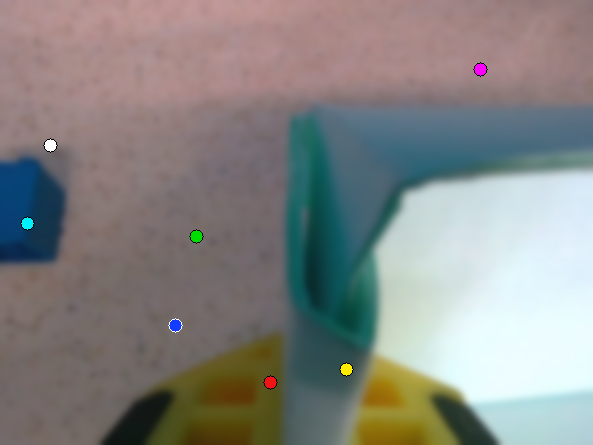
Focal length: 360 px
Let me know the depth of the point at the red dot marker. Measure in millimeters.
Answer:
67 mm.
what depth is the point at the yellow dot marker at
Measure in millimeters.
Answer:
72 mm.
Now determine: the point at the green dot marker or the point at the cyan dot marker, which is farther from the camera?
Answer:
The point at the green dot marker.
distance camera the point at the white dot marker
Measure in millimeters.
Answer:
201 mm.
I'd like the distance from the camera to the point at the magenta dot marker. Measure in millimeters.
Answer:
287 mm.
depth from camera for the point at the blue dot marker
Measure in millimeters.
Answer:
178 mm.
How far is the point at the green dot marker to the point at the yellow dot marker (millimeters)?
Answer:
141 mm.
